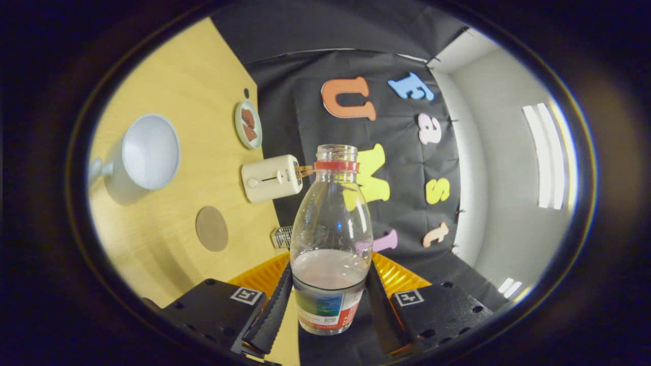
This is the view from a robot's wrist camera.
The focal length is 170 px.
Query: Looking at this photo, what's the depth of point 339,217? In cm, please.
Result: about 10.3 centimeters
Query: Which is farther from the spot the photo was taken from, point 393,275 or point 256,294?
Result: point 393,275
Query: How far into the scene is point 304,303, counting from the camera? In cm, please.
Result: about 10.4 centimeters
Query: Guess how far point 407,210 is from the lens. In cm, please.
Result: about 99.3 centimeters
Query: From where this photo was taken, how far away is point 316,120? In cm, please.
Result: about 77.5 centimeters
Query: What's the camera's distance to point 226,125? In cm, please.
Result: about 41.1 centimeters
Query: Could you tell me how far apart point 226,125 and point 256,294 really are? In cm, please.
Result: about 53.6 centimeters
